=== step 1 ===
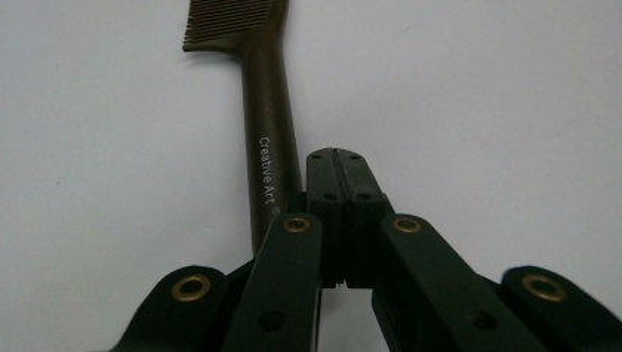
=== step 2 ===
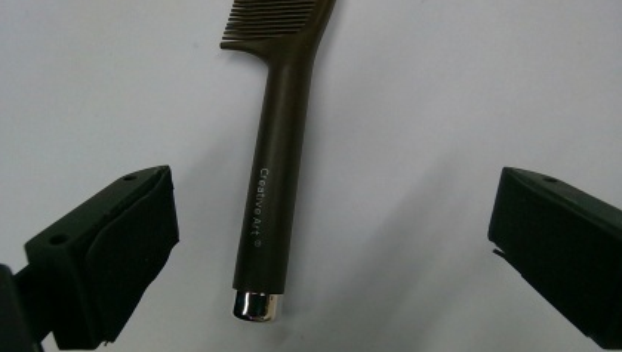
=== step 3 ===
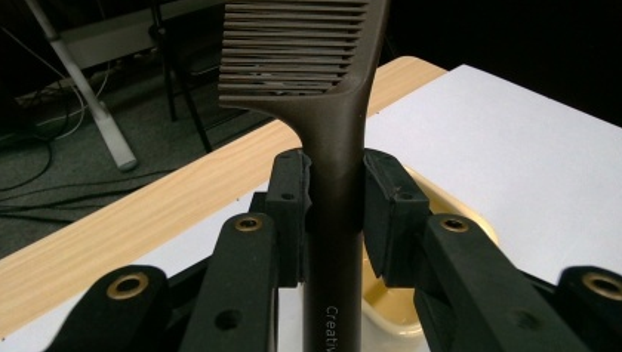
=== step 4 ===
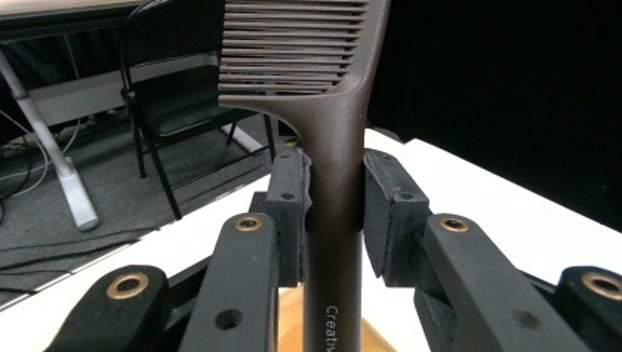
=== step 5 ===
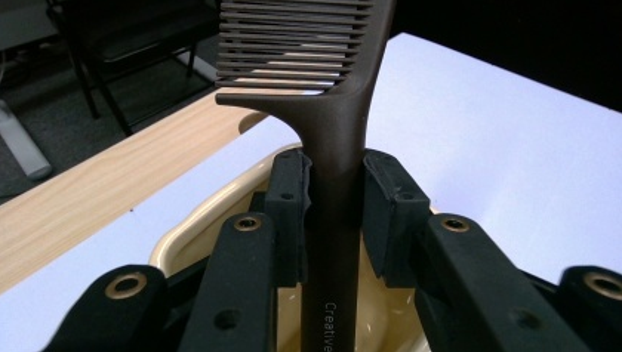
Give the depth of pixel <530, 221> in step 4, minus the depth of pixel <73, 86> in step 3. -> -119.5 cm
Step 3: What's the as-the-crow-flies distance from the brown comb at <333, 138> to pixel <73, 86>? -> 192.9 cm
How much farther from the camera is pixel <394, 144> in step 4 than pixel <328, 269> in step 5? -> 42.2 cm
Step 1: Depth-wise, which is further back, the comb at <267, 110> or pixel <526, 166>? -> pixel <526, 166>
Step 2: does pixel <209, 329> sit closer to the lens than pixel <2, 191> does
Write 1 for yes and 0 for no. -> 1
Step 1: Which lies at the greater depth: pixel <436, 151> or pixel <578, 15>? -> pixel <578, 15>
